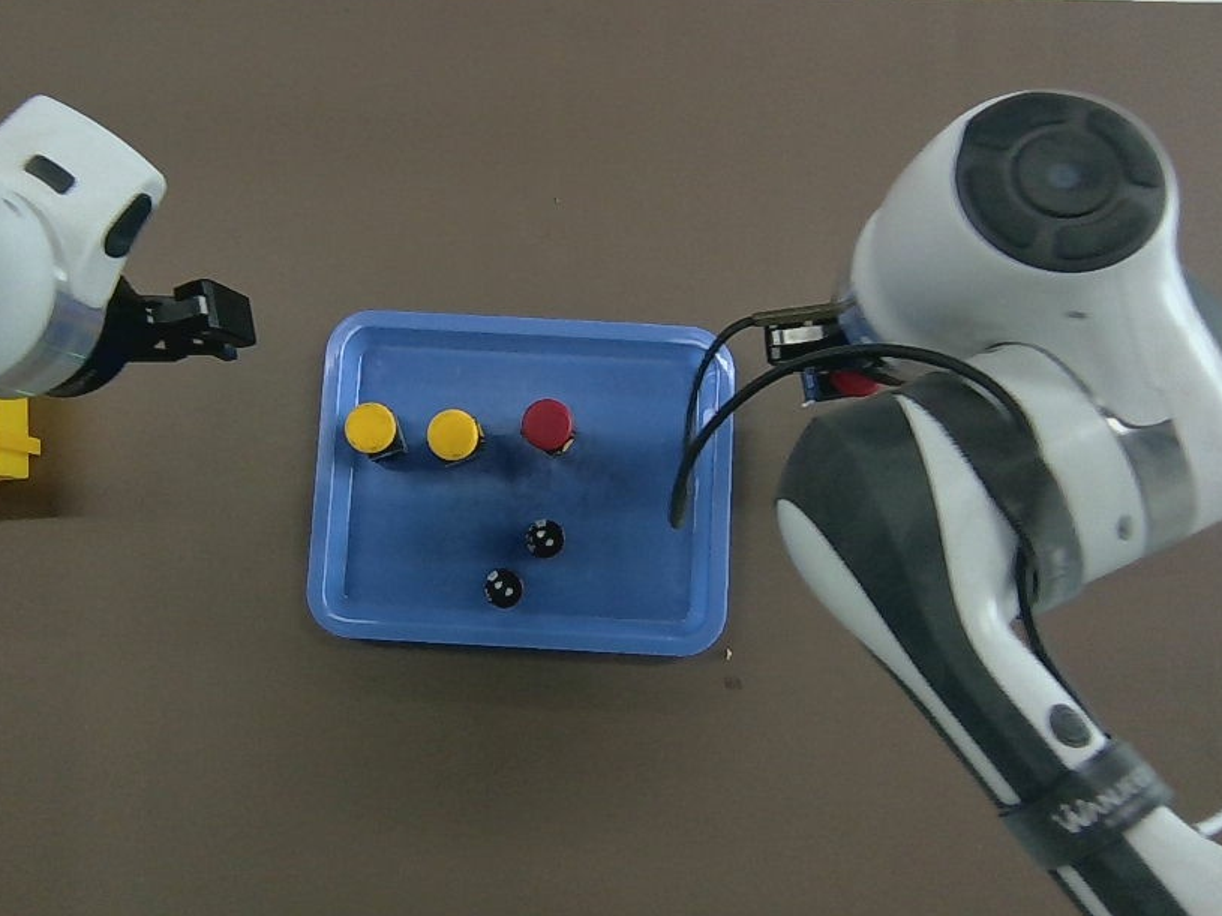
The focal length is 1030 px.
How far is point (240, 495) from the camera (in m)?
0.852
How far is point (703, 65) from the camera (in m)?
0.891
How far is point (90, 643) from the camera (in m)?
0.837
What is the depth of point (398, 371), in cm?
86.0
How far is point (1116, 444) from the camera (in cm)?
35.9
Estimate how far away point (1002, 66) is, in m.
0.887
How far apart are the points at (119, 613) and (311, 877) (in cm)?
26.3
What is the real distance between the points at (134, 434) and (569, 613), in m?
0.390
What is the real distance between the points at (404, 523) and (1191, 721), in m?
0.661
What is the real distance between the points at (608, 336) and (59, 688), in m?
0.526
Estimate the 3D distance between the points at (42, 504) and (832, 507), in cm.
70.0
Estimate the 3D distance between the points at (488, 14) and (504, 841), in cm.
69.4
